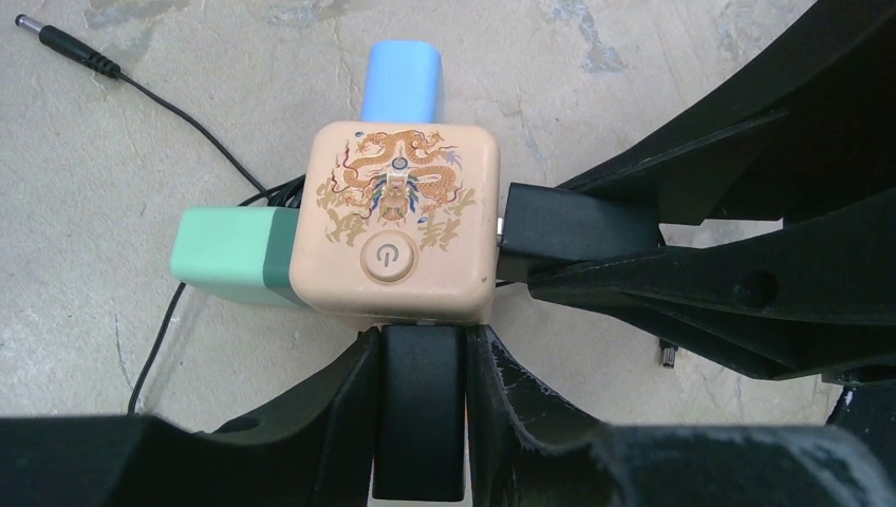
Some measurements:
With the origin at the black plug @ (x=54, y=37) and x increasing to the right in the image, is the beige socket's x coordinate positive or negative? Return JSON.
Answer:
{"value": "positive"}
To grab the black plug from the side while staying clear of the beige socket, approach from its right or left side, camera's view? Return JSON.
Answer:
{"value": "left"}
